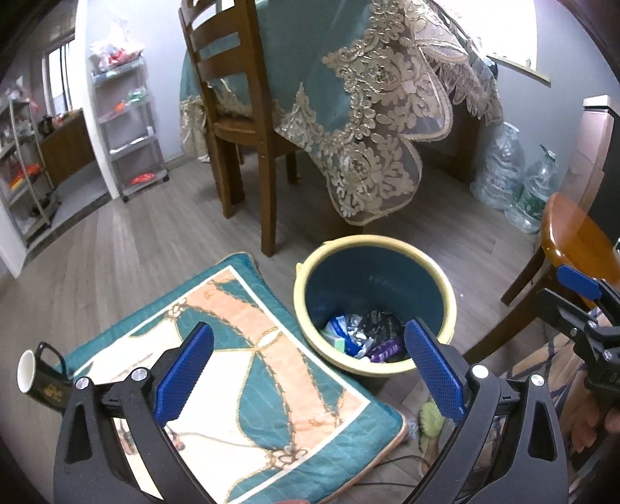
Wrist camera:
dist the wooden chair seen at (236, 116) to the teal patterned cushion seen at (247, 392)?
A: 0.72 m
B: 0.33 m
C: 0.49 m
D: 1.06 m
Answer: A
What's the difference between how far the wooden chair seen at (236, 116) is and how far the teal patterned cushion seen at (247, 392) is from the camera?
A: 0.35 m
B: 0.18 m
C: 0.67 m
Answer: A
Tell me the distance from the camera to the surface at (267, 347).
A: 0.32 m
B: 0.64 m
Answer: A
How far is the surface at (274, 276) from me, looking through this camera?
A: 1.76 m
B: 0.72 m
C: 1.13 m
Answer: B
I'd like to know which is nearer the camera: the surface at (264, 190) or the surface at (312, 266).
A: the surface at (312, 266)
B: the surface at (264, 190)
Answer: A
